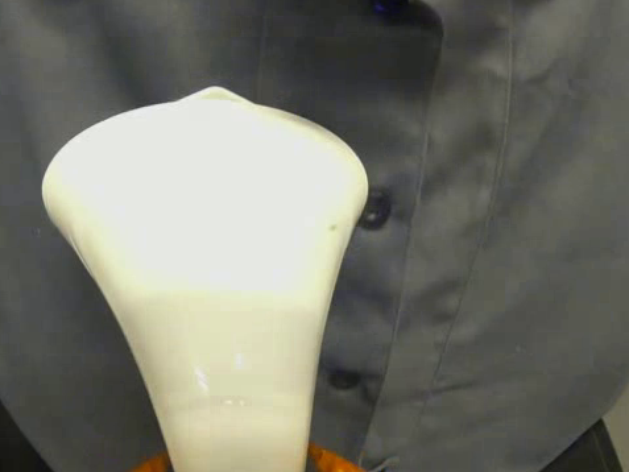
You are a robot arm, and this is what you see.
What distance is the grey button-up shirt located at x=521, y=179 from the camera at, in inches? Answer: About 7.3in.
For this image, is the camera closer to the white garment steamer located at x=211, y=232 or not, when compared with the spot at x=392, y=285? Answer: Yes
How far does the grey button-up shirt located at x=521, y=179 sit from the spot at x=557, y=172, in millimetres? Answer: About 23mm, straight-line.
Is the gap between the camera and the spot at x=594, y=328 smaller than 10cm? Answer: No
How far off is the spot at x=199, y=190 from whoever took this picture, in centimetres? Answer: About 11.0cm.
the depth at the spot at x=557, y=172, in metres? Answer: Somewhere near 0.185m.
